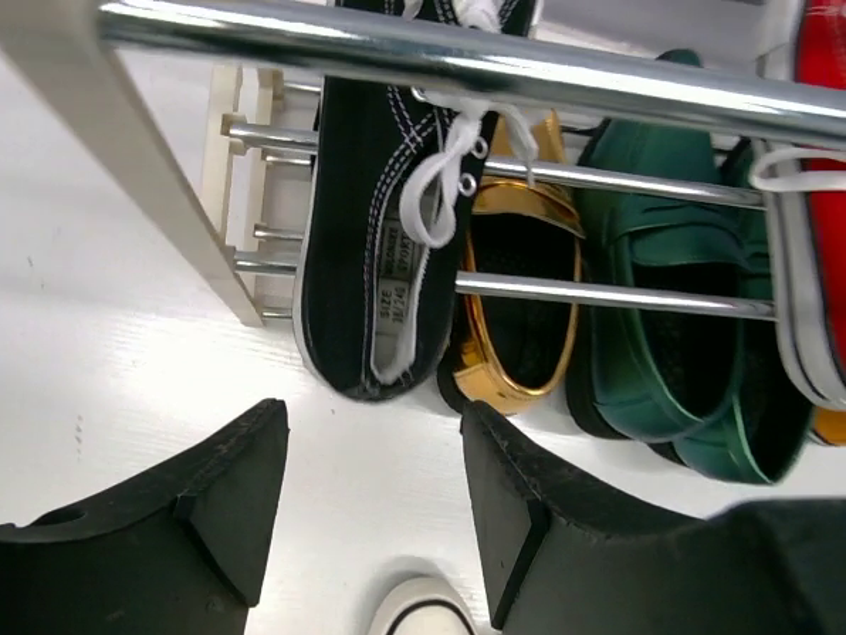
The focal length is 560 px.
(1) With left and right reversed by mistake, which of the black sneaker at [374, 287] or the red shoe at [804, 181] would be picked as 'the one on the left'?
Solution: the red shoe
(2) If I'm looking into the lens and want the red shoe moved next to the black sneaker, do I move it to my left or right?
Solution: right
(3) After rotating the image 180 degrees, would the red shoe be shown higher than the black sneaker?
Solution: no
